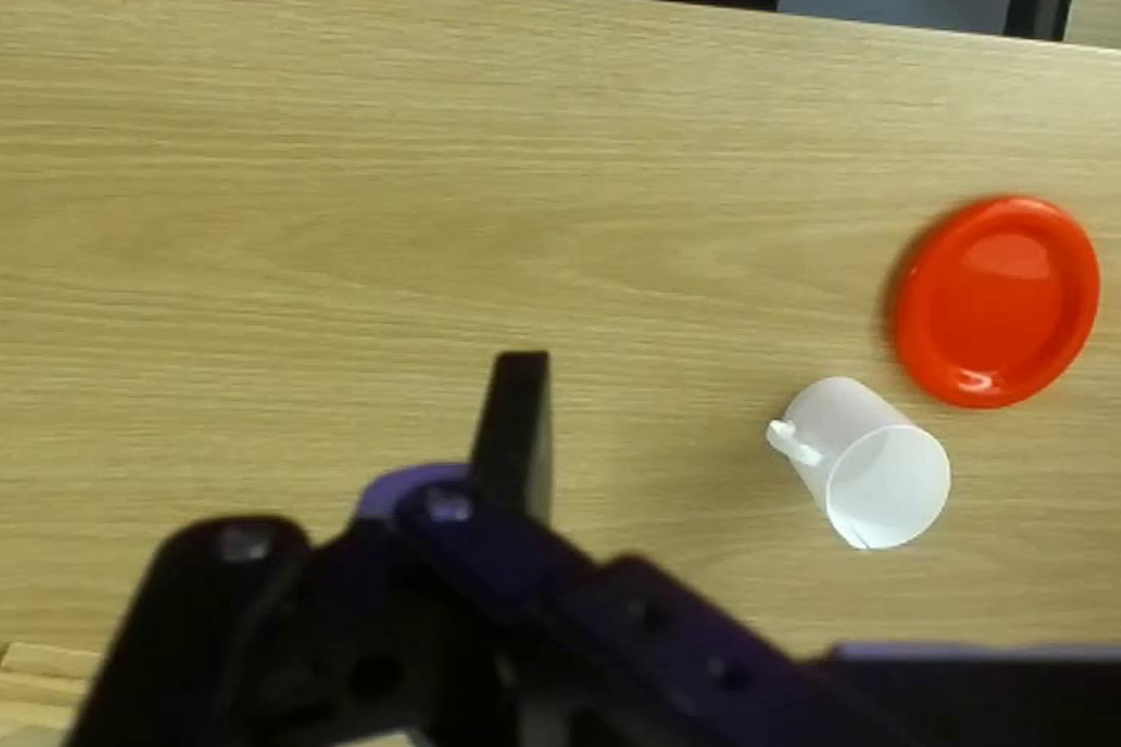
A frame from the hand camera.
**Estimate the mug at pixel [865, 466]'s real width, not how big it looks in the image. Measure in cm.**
approximately 6.7 centimeters

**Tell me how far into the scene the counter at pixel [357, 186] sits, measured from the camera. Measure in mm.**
approximately 606 millimeters

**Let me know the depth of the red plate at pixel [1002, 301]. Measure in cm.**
approximately 70.3 centimeters

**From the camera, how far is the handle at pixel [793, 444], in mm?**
approximately 640 millimeters

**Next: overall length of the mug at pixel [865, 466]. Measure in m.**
approximately 0.106 meters

